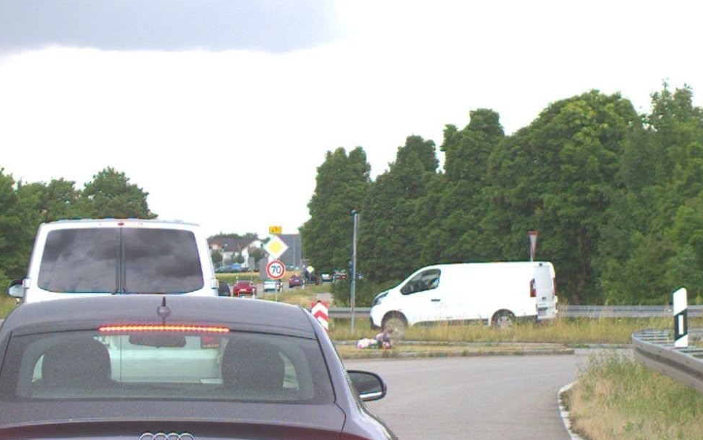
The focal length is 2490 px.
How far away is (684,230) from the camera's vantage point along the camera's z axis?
252 feet

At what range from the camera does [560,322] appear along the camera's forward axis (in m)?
59.7

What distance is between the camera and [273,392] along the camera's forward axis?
8.86m

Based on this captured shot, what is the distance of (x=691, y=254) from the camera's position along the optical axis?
77.4 metres

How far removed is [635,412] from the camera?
79.9ft
